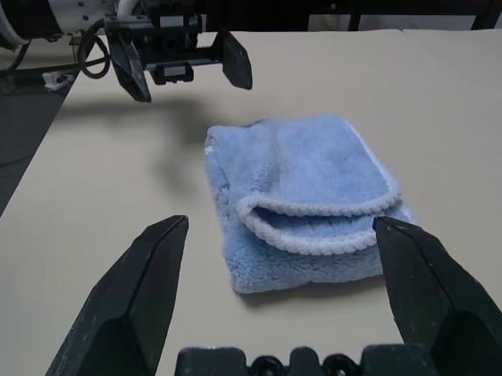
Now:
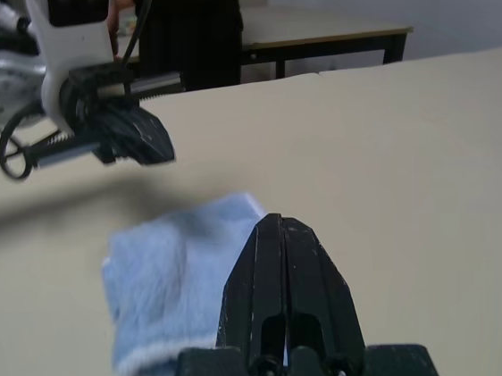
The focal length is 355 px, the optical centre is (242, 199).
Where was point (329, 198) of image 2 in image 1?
[365, 112]
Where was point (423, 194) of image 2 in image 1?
[447, 122]
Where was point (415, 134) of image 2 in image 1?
[463, 83]
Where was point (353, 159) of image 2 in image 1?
[397, 91]
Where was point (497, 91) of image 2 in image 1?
out of view
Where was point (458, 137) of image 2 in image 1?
out of view
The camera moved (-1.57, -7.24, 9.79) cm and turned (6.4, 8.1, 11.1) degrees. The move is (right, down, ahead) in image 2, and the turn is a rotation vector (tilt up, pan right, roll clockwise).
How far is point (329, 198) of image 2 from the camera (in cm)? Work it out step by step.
In image 1: (365, 112)
Lens distortion: small
With the camera's turn undone = (365, 112) rotated by (-6.4, -8.1, -11.1) degrees = (295, 139)
Shift in y = 139 - 198 = -59 px
Pixels from centre = 139 - 199 = -60 px
Depth = (focal length * move down - pixels from centre * move ahead) / shift = (355 * (-7.24) - (-60) * 9.79) / (-59) = (-2570.2 - (-587.4)) / (-59) = -1982.8 / (-59) = 33.6 cm
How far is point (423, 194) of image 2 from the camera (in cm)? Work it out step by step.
In image 1: (447, 122)
Lens distortion: small
With the camera's turn undone = (447, 122) rotated by (-6.4, -8.1, -11.1) degrees = (368, 136)
Shift in y = 136 - 194 = -58 px
Pixels from centre = 136 - 199 = -63 px
Depth = (focal length * move down - pixels from centre * move ahead) / shift = (355 * (-7.24) - (-63) * 9.79) / (-58) = (-2570.2 - (-616.77)) / (-58) = -1953.43 / (-58) = 33.7 cm
